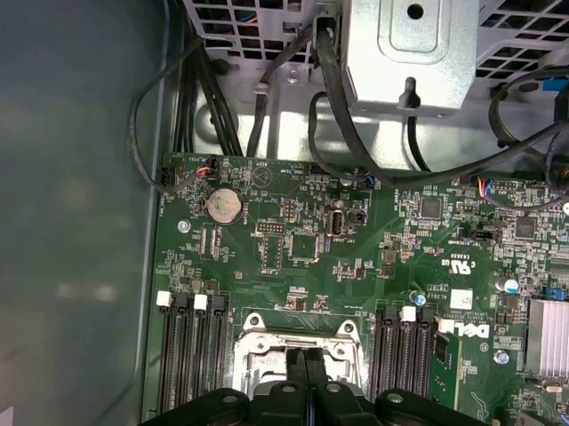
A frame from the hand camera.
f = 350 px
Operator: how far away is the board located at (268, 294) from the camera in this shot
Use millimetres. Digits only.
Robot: 211
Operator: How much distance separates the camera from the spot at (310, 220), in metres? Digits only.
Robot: 0.212
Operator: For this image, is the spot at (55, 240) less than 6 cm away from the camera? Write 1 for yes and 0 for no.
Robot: 0
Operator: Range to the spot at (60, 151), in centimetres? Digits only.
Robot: 12.3
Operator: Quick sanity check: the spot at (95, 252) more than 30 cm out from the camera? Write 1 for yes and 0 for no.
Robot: 0
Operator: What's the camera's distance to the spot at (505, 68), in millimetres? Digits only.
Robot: 206
